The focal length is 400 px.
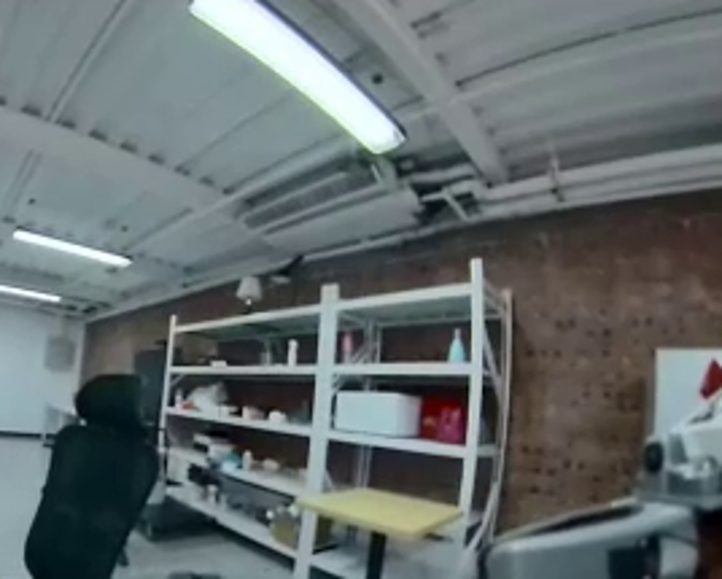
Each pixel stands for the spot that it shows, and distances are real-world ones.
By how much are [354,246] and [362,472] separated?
1694 millimetres

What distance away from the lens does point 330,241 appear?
339.9 centimetres

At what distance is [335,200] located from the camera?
2793 millimetres

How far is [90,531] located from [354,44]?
2.215 meters

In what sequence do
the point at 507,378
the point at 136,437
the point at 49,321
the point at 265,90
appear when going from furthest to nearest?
the point at 49,321
the point at 507,378
the point at 265,90
the point at 136,437

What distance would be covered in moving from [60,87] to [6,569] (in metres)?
2.775

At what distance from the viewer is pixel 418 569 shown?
222.4 centimetres

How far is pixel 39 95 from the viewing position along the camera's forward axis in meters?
1.775

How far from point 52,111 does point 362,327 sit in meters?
2.513

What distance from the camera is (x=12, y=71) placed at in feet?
5.098

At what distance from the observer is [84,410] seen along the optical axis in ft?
3.117

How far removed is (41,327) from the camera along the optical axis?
14.439 feet

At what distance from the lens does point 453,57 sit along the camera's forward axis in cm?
201.8

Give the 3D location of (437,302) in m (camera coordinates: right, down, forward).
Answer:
(0.426, 0.070, 2.420)

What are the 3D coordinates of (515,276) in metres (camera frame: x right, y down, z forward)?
(0.965, -0.099, 2.729)

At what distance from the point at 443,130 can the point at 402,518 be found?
83.11 inches

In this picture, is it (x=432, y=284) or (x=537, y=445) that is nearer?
(x=537, y=445)

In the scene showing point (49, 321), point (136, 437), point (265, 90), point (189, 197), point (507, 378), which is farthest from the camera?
point (49, 321)

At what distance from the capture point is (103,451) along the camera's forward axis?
874 mm

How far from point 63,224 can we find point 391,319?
124.08 inches

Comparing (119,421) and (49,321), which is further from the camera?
(49,321)

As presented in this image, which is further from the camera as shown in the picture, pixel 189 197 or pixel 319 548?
pixel 189 197

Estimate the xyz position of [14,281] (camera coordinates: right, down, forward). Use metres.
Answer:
(-4.303, -0.330, 3.967)
